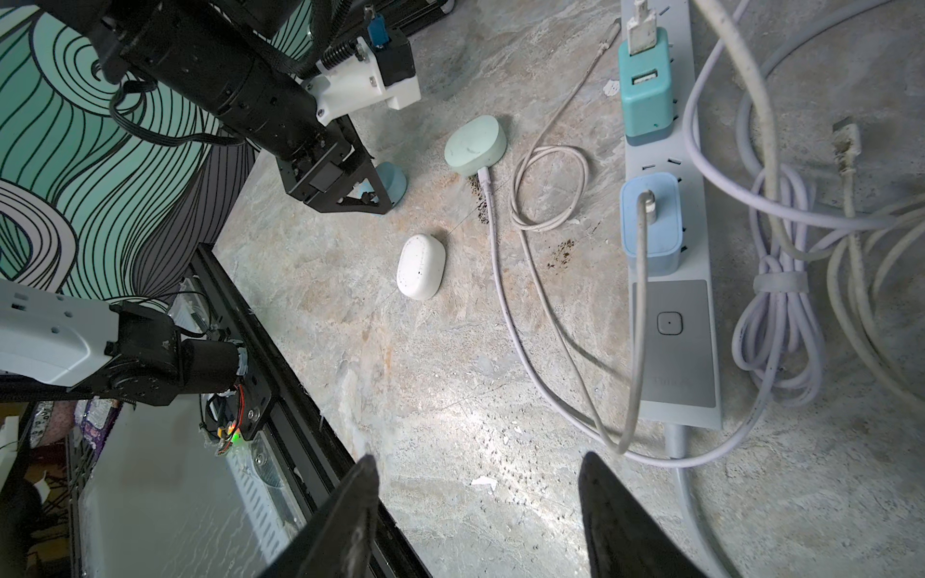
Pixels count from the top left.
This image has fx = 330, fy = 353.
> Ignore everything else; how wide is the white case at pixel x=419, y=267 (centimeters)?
4.4
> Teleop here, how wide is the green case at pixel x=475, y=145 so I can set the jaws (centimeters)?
5.9
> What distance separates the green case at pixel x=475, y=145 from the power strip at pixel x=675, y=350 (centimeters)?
22.1
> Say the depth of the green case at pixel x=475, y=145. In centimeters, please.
29.8
